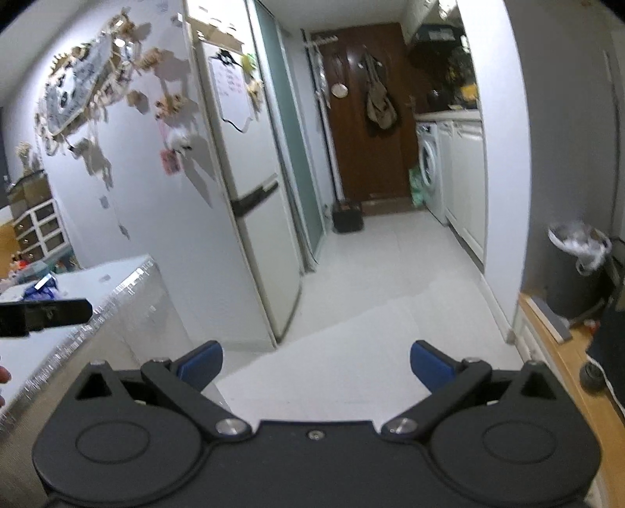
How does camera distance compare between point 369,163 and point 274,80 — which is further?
point 369,163

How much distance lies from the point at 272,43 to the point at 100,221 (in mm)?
1575

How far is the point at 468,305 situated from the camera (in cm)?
131.7

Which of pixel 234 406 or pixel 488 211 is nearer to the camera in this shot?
pixel 234 406

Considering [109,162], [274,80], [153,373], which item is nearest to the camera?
[153,373]

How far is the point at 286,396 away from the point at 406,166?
2.565m

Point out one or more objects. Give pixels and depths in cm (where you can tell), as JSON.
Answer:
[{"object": "white liner", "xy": [577, 245]}, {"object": "washing machine", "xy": [428, 164], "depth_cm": 219.5}, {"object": "dark wooden door", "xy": [367, 117], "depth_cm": 261.5}, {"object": "tall fridge", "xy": [250, 195], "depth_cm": 115.1}]

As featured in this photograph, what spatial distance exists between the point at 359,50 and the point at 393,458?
3202mm

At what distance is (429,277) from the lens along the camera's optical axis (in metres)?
1.623

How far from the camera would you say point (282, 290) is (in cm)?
144.8

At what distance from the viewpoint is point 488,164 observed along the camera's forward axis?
42.59 inches

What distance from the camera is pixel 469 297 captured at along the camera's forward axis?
1369 mm

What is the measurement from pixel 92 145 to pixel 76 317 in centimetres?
132.7

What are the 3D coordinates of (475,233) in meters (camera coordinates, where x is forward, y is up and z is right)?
(1.495, 0.215, 0.902)

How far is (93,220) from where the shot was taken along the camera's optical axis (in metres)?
1.140

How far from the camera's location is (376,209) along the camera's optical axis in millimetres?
2844

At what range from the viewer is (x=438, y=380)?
0.334ft

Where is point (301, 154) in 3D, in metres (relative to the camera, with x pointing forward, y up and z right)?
(1.994, 0.841, -0.129)
